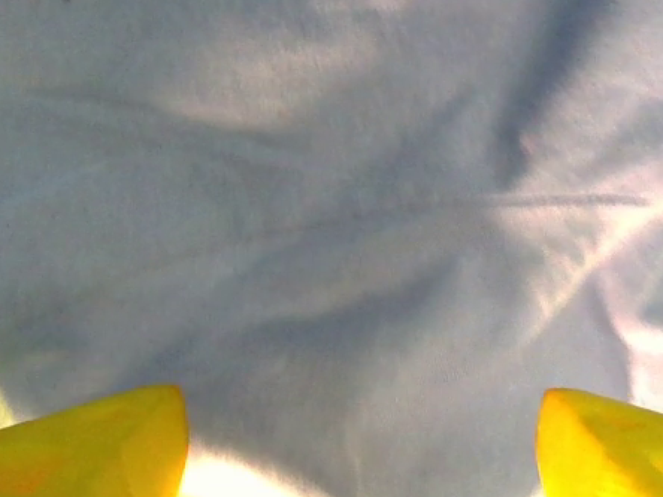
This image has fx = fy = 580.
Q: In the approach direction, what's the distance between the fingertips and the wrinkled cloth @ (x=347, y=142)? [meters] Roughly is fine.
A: 0.05m
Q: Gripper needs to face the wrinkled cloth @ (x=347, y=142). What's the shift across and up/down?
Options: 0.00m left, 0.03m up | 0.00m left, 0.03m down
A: 0.00m left, 0.03m up
